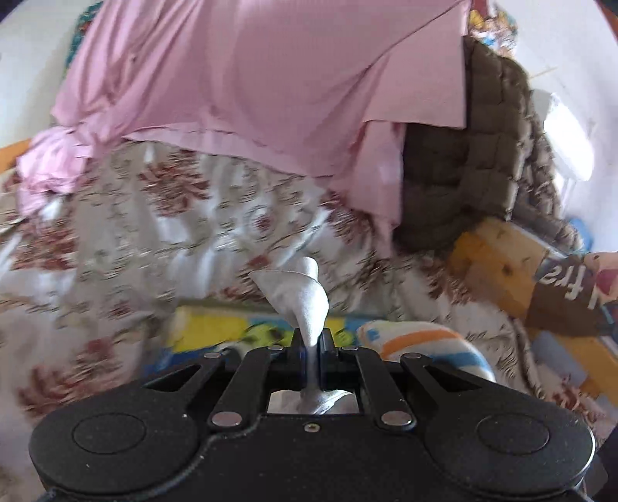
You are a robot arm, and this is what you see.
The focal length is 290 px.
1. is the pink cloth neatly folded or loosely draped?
loosely draped
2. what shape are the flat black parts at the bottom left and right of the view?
they're wide and rounded, each with a circle marked on top.
3. Camera distance of the spot at pixel 334,48, in cm? Round it.
73cm.
4. Could you check which is nearer to the camera, the spot at pixel 197,113 or the spot at pixel 520,116?
The spot at pixel 520,116.
5. Of the spot at 116,239 and the pink sheet at 251,77, which one is farther from the camera?
The pink sheet.
6. Say the depth of the brown quilted jacket at 471,155. Report lengths in cm. Round it.
57cm.
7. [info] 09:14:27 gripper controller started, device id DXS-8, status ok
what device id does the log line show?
DXS-8
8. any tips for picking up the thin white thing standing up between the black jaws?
it looks soft and crumpled, so close the jaws gently around it and lift it slowly.
